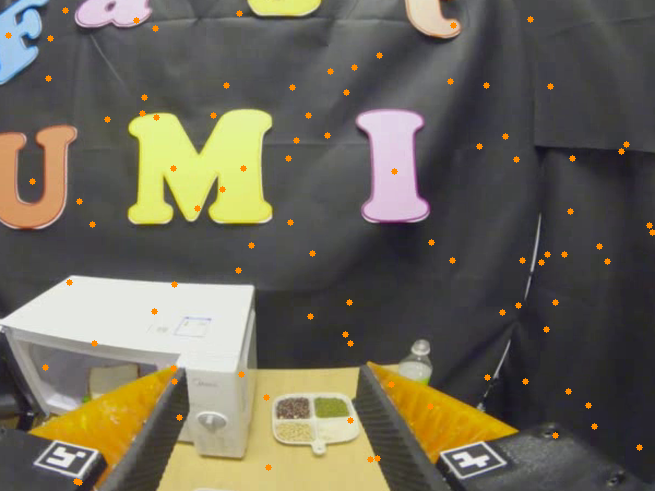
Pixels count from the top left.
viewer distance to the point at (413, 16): 75.4 centimetres
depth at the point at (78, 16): 58.2 centimetres
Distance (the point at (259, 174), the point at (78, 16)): 77.1 centimetres
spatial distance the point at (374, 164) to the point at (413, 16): 51.0 centimetres
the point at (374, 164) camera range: 83.1 centimetres
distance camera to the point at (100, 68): 65.4 centimetres
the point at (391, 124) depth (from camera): 81.6 centimetres
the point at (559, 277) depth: 81.7 centimetres
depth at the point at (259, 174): 80.9 centimetres
